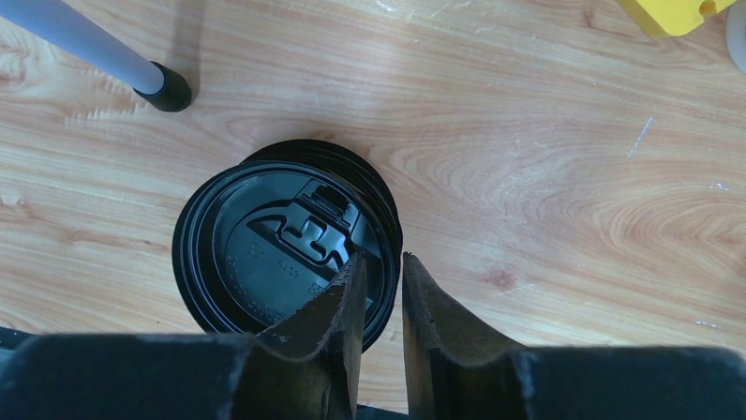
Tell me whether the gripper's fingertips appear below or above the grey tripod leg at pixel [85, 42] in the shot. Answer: In the shot, the gripper's fingertips are below the grey tripod leg at pixel [85, 42].
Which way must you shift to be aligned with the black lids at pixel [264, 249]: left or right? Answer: The answer is left.
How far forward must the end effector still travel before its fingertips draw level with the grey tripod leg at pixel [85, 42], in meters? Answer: Something like 0.045 meters.
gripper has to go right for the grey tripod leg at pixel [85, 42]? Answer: No.
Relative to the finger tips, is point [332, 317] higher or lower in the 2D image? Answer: Point [332, 317] is lower in the 2D image.
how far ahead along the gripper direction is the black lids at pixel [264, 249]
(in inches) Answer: 0.6 inches forward.
